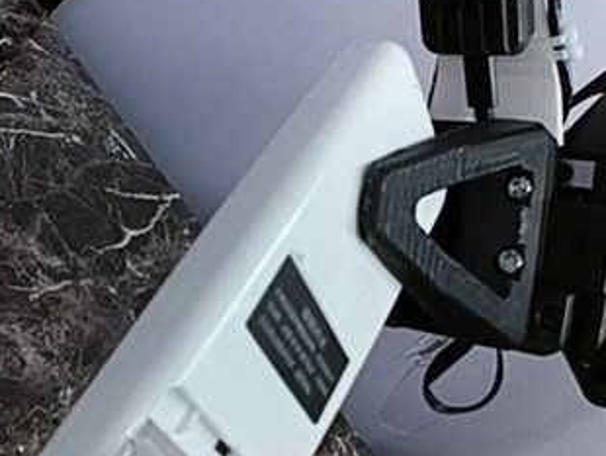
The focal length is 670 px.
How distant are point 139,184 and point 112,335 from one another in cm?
20.3

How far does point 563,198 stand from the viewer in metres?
0.20

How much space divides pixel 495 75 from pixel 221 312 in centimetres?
14.8

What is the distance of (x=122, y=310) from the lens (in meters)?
0.47

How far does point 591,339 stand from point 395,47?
0.366 ft

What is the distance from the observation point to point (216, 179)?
734 mm

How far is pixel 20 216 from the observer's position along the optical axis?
0.44m

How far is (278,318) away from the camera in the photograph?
0.12 metres

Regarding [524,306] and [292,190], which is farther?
[524,306]

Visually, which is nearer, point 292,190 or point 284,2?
point 292,190

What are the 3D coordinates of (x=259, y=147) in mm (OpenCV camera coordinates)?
(-47, -86, 716)

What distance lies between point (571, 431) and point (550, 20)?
1.885ft

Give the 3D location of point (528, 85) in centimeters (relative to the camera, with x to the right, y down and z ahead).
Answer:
(7.7, -4.8, 21.6)

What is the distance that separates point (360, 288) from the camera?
0.15m

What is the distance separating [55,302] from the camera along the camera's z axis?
416mm

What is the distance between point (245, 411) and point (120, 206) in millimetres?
467

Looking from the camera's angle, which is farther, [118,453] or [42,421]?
[42,421]

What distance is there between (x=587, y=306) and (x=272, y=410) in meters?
0.12

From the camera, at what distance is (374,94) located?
14.6cm

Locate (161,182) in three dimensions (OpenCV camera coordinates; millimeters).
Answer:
(-140, -45, 652)

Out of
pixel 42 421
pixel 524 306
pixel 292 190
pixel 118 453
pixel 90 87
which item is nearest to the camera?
pixel 118 453

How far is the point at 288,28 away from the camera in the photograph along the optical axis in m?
0.69

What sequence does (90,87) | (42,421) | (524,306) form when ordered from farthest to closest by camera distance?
(90,87) > (42,421) > (524,306)
